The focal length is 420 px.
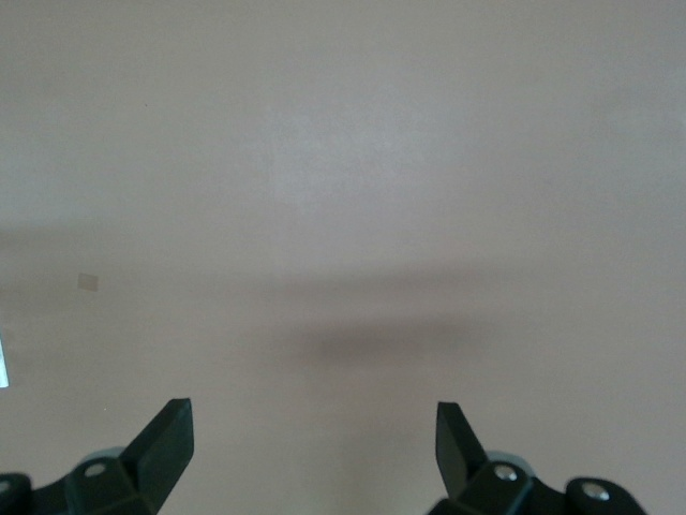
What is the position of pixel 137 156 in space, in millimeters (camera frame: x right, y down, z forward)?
(-284, -141, 563)

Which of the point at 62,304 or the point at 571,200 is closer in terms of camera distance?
the point at 571,200

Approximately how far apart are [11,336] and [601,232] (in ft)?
2.79

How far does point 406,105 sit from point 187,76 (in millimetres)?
295

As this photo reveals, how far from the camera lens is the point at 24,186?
1.878 feet

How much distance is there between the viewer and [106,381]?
603mm

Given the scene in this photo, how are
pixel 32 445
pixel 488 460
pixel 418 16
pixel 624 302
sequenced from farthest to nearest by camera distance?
1. pixel 32 445
2. pixel 624 302
3. pixel 418 16
4. pixel 488 460

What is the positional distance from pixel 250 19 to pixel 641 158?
0.55 m

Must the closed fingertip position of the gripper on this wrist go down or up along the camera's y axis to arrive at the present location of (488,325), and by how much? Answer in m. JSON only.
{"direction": "down", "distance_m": 0.033}

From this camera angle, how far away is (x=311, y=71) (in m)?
0.54

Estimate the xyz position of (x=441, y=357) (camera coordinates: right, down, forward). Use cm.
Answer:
(13.5, 13.9, 58.5)

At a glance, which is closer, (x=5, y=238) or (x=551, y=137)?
(x=551, y=137)

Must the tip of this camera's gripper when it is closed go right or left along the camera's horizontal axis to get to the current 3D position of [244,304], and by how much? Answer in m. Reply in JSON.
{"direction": "left", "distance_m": 0.131}

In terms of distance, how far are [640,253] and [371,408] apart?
428 millimetres

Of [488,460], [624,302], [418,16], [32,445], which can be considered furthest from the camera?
[32,445]

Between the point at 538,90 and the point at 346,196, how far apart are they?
286mm

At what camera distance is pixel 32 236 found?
581 mm

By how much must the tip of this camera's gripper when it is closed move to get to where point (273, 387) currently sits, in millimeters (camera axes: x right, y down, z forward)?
(-93, 126, 433)

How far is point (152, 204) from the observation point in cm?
57.1

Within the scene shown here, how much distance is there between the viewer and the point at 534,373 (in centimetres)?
58.4

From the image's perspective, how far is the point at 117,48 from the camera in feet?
1.79

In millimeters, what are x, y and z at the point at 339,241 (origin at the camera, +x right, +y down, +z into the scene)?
(-9, -24, 570)

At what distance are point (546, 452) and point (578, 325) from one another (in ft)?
0.63

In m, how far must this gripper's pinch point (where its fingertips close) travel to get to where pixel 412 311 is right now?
0.43

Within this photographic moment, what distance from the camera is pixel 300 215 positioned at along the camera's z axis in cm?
56.7

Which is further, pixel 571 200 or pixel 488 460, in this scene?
pixel 571 200

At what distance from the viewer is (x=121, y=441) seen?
2.013 feet
